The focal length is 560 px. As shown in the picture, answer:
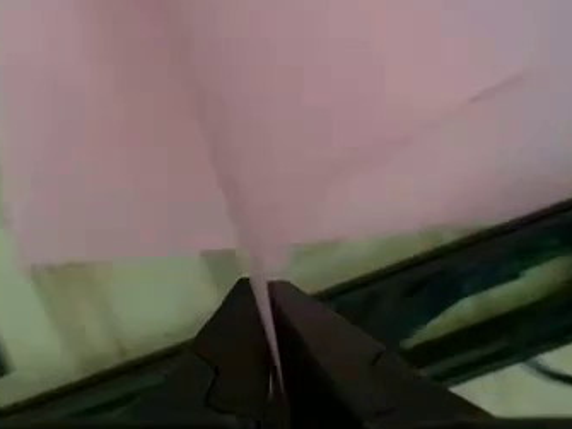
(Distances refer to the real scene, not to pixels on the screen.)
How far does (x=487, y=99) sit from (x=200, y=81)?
5.63 inches

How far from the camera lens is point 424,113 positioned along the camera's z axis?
0.934 feet

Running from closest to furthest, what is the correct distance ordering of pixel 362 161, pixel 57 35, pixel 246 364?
pixel 246 364, pixel 57 35, pixel 362 161

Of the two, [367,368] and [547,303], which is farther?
[547,303]

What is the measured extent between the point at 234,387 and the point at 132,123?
220mm

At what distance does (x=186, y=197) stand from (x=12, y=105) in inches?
3.72

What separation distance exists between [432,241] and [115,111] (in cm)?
17.9

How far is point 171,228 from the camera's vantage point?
0.923ft

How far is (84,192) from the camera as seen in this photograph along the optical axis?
268mm

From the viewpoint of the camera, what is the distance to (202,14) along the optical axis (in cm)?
25.2

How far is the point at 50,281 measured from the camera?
0.915ft

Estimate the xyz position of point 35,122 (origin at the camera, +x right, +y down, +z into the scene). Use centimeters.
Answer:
(-12.0, -4.4, 25.3)

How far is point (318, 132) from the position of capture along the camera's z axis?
27.9 cm

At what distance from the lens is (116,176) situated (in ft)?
0.880

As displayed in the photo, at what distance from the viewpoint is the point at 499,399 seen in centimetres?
32.9

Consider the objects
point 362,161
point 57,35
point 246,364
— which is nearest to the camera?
point 246,364

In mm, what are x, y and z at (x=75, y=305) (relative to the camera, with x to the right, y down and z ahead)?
(-112, 49, 285)

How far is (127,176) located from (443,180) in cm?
16.2

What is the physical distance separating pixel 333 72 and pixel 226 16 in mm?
58

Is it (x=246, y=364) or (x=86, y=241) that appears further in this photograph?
(x=86, y=241)

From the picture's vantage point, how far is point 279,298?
94 mm

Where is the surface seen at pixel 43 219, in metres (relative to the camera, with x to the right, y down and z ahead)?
(-0.123, 0.003, 0.268)

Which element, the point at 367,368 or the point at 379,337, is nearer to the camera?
the point at 367,368
